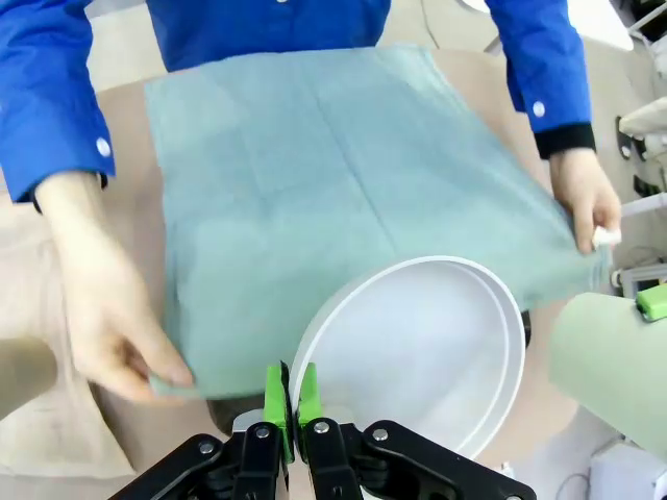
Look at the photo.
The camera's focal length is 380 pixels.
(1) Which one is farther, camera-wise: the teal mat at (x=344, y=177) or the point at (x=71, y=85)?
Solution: Probably the teal mat at (x=344, y=177).
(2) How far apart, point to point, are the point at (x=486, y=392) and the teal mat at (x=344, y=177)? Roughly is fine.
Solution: Roughly 30 cm in a straight line.
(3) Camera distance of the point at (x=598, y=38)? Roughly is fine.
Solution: Estimated at 59 cm.
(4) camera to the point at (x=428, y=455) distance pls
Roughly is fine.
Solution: 9 cm.
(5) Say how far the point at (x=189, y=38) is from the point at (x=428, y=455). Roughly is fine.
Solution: Estimated: 52 cm.
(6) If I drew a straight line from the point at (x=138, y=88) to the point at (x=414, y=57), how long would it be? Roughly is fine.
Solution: 37 cm
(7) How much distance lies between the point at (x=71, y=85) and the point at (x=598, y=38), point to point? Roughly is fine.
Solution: About 97 cm, straight-line.
